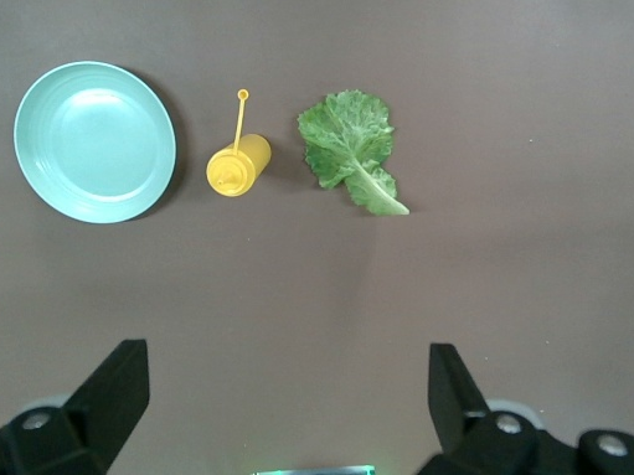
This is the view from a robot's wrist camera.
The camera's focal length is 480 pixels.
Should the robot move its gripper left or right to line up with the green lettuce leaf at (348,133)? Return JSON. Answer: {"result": "right"}
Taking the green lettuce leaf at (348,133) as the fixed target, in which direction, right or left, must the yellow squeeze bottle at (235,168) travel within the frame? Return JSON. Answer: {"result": "right"}
